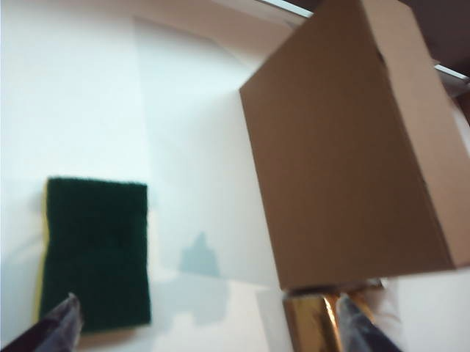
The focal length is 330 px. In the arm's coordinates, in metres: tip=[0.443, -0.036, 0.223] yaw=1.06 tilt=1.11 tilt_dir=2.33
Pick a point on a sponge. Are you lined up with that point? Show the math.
Sponge: at (96, 249)
Where the gripper would land, going straight down: (84, 341)
Offset right in the image: about -0.012 m (measured parallel to the ground, though from here the point appears right of the landing spot)
Offset up in the image: about 0.055 m
Image right, in the arm's axes = (cos(yaw), sin(yaw)) = (cos(1.06), sin(1.06)) = (0.489, 0.872)
Image up, in the arm's axes = (-sin(yaw), cos(yaw)) = (-0.872, 0.489)
Move = offset right * image right + offset up * image up = -0.012 * (0.489, 0.872) + 0.055 * (-0.872, 0.489) = (-0.054, 0.016) m
Goal = tip + move = (0.443, -0.036) + (-0.054, 0.016) = (0.389, -0.020) m
Distance to move = sqrt((-0.054)^2 + 0.016^2) = 0.056 m
Lined up (within 0.02 m)? 0.056 >= 0.02, so no
